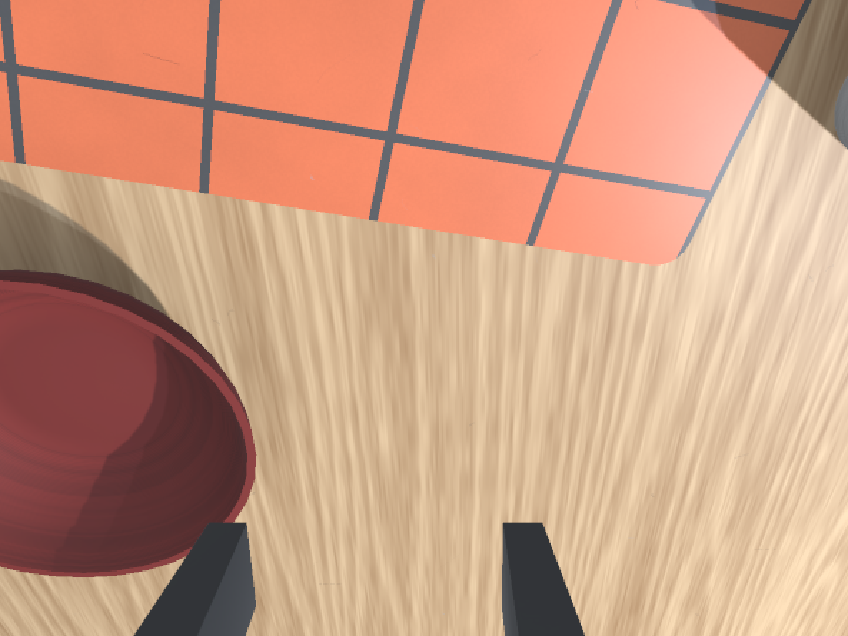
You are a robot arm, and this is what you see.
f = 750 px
**How much space is there between your fingertips and the bowl located at (83, 429)? Answer in meters. Format: JSON**
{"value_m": 0.219}

**How much space is there between your fingertips and the surface at (635, 599)? Answer in meters. Format: JSON**
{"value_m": 0.327}

**How much space is there between your fingertips and the surface at (368, 610)? Answer in meters. Format: JSON**
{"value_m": 0.296}

